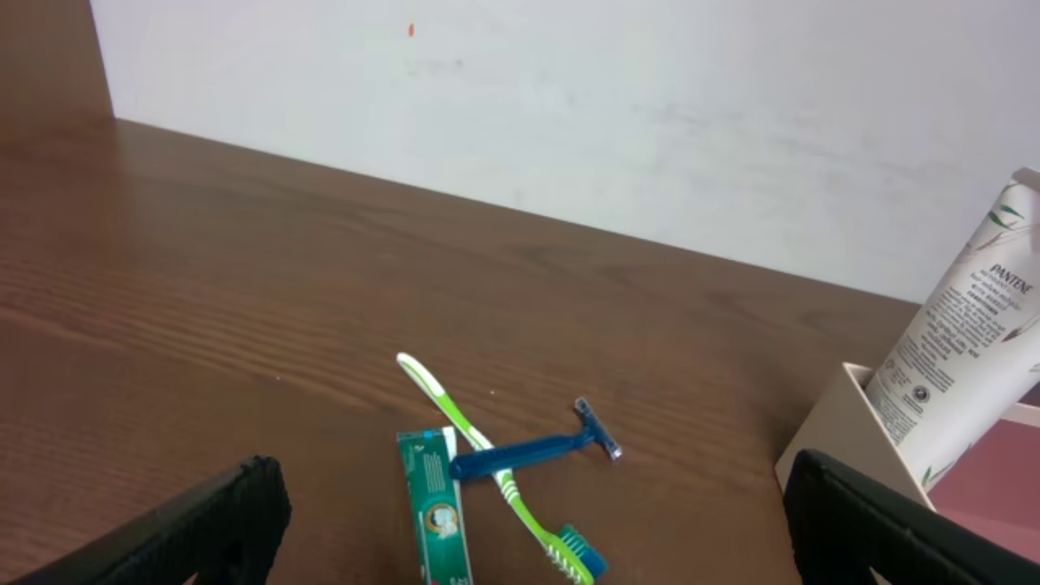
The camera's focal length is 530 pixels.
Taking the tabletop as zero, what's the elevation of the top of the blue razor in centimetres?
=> 1.8
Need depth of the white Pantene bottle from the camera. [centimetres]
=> 23.8
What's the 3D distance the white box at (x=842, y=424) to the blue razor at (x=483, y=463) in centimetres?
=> 19.1
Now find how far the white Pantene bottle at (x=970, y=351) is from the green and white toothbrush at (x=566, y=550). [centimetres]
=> 20.9
